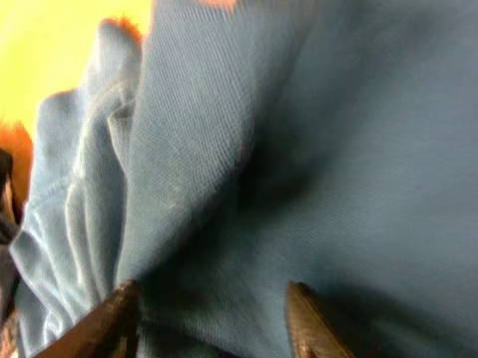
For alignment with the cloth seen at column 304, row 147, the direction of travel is right.
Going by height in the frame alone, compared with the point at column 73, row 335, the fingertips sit higher.
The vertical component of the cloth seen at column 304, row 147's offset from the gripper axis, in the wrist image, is 37 millimetres up.
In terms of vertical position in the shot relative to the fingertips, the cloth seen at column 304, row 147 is further up.
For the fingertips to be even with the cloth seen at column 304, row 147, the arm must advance 28 millimetres.
